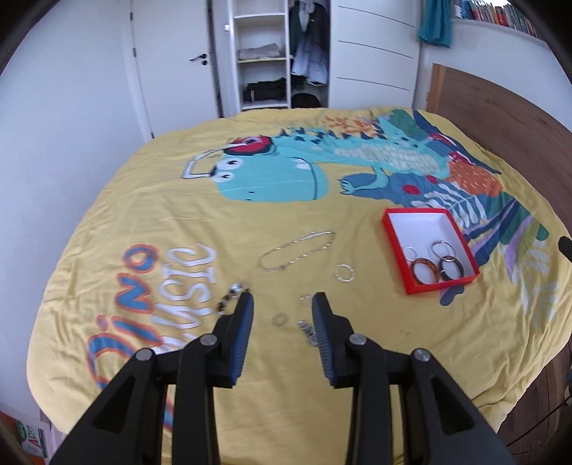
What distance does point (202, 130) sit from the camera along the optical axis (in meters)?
0.99

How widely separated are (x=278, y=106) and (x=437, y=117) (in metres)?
1.11

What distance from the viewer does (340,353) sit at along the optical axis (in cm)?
7.5

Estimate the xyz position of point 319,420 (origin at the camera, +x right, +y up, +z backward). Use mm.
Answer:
(53, -259, -235)

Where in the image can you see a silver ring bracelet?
(345,274)

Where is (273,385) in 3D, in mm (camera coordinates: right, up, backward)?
(-14, -214, -274)

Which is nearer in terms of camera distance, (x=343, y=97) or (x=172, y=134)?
(x=172, y=134)

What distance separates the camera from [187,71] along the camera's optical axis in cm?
136.5

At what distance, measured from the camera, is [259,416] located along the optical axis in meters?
0.24

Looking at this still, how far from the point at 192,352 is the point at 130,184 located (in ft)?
2.88

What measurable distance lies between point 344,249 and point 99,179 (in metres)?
1.91

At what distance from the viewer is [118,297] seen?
1.196ft

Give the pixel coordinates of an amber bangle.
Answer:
(424, 271)

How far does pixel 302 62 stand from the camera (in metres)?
1.17

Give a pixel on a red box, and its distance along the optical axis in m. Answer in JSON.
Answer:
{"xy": [393, 247], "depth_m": 0.437}

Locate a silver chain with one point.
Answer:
(297, 250)

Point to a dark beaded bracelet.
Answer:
(229, 297)

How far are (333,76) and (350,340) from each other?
1.67 meters

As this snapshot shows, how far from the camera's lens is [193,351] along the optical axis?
70 millimetres

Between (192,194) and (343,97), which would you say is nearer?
(192,194)

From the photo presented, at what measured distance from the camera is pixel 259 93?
140.3 centimetres

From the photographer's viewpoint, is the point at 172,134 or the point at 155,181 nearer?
the point at 155,181
